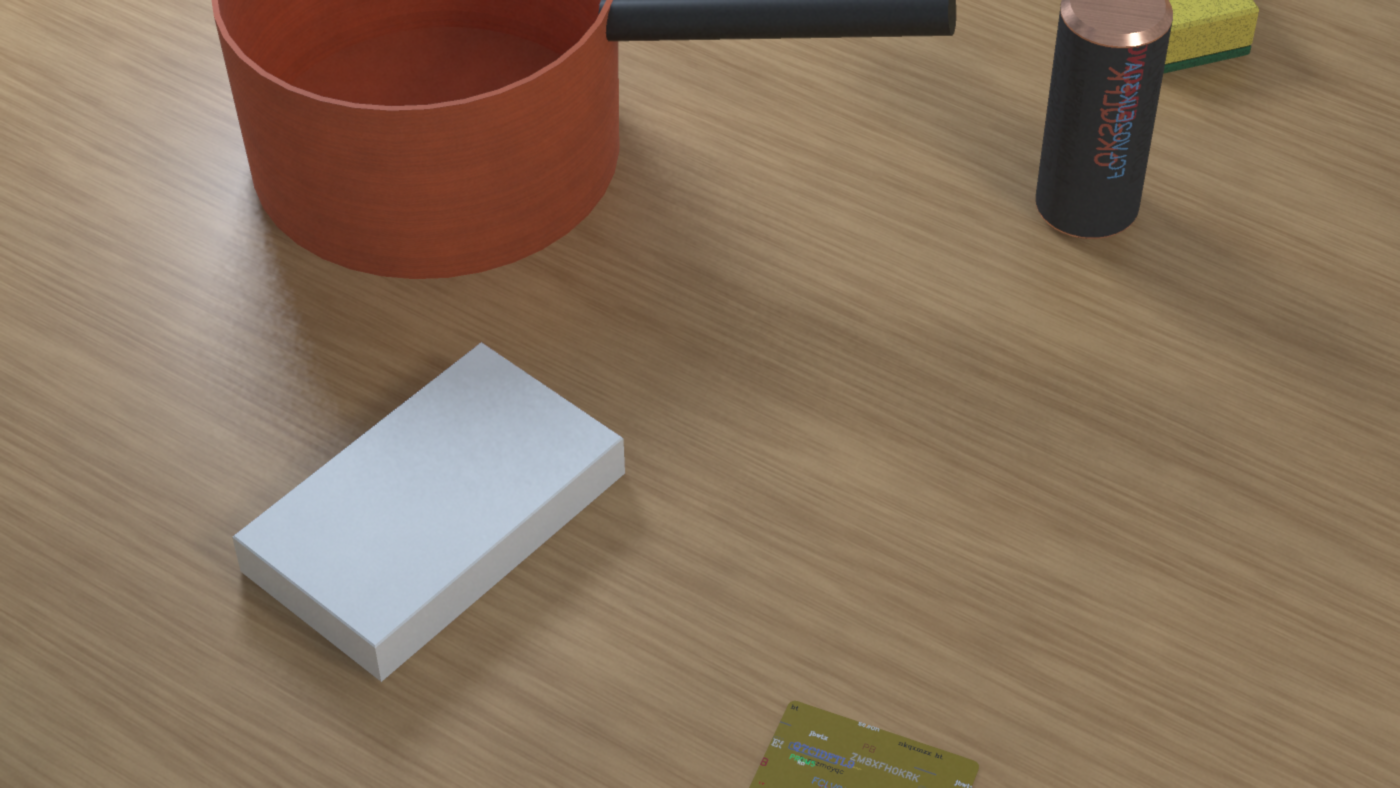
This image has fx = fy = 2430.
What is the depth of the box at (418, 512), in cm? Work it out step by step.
Actual size ≈ 15.9 cm
Edges: (298, 616), (557, 395)
Apparent size = √((557 − 298)² + (616 − 395)²) = 340 px
Depth = focal length × actual size ÷ apparent size = 2430 × 15.9 ÷ 340 = 113.6 cm
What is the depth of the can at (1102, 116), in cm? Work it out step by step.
Actual size ≈ 5.2 cm
Edges: (1047, 109), (1154, 123)
Apparent size = √((1154 − 1047)² + (123 − 109)²) = 108 px
Depth = focal length × actual size ÷ apparent size = 2430 × 5.2 ÷ 108 = 117.0 cm
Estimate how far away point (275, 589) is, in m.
1.077
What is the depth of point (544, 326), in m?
1.195
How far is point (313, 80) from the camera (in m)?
1.313
